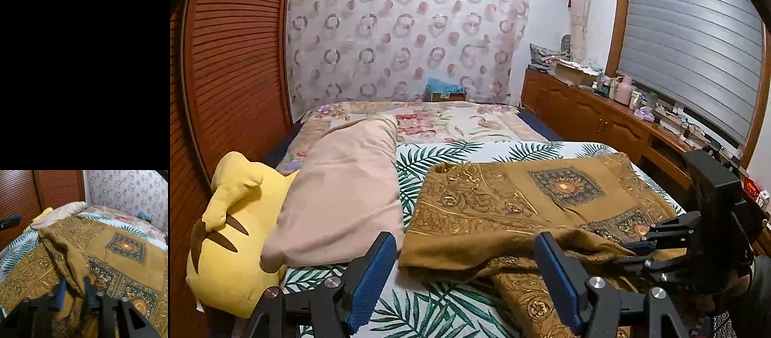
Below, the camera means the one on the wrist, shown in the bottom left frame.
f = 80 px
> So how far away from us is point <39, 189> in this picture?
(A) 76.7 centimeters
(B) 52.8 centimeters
B
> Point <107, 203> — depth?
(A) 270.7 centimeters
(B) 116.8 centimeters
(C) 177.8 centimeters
C
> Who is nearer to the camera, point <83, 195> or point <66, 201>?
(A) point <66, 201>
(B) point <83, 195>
A
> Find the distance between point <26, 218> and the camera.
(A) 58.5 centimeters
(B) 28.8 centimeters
A
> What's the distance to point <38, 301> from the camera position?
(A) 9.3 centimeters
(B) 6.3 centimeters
B
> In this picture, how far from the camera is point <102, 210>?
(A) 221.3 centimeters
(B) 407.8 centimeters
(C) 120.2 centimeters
C
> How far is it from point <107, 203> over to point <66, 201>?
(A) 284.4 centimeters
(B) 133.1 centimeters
B
